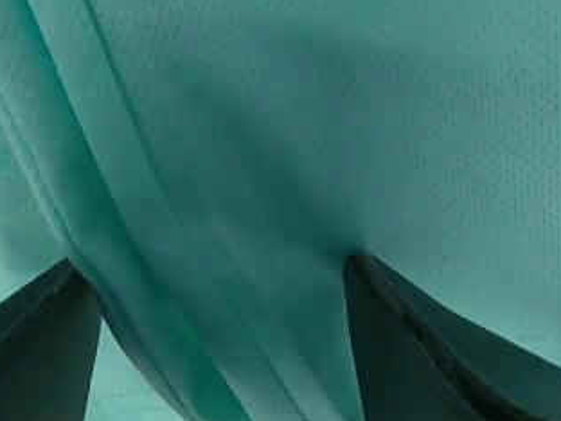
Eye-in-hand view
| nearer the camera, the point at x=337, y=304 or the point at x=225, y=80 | The point at x=225, y=80 |
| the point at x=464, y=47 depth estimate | 115 millimeters |
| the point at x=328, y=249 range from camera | 141 millimeters |
